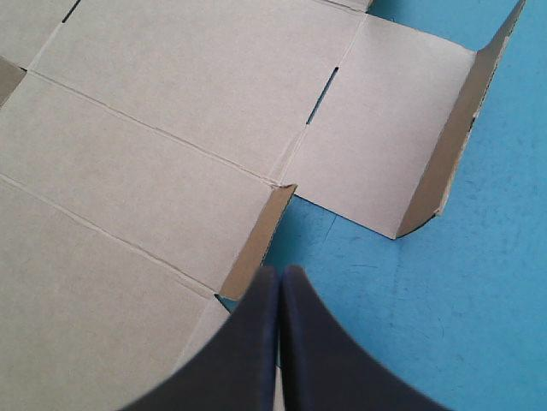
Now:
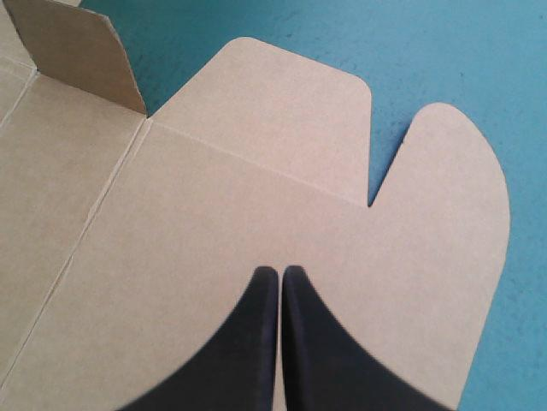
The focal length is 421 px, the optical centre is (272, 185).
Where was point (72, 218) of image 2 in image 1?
[84, 201]
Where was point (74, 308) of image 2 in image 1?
[96, 272]
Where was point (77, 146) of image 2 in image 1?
[80, 143]
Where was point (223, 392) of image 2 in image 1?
on the gripper
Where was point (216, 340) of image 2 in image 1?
on the gripper
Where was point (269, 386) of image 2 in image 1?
on the gripper
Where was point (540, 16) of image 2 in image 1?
out of view
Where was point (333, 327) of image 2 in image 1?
on the gripper
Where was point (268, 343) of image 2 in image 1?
on the gripper
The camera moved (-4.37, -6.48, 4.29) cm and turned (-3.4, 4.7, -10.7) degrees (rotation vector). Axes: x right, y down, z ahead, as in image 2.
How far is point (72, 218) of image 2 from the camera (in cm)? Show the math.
In image 1: (84, 201)
Lens distortion: small
With the camera's turn undone = (84, 201) rotated by (3.4, -4.7, 10.7) degrees = (43, 136)
Shift in y = 136 - 218 = -82 px
Pixels from centre = 136 - 185 = -49 px
Depth = (focal length * move down - pixels from centre * move ahead) / shift = (421 * (-6.48) - (-49) * 4.29) / (-82) = (-2728.08 - (-210.21)) / (-82) = -2517.87 / (-82) = 30.7 cm
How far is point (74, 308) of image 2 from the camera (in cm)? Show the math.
In image 1: (96, 272)
Lens distortion: small
With the camera's turn undone = (96, 272) rotated by (3.4, -4.7, 10.7) degrees = (44, 211)
Shift in y = 211 - 308 = -97 px
Pixels from centre = 211 - 185 = 26 px
Depth = (focal length * move down - pixels from centre * move ahead) / shift = (421 * (-6.48) - 26 * 4.29) / (-97) = (-2728.08 - 111.54) / (-97) = -2839.62 / (-97) = 29.3 cm
